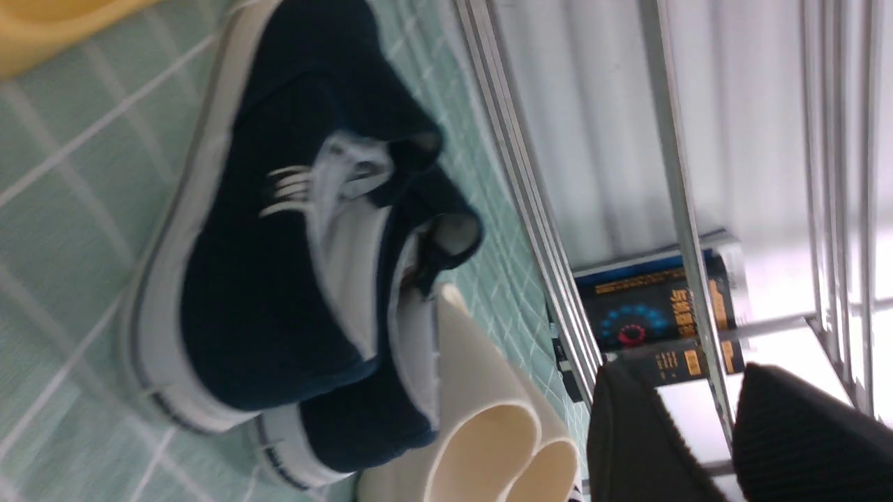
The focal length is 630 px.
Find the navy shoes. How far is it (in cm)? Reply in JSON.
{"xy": [279, 264], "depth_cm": 22.2}
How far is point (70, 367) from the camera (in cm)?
21.2
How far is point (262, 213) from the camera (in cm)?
23.3
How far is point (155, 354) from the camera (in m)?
0.224
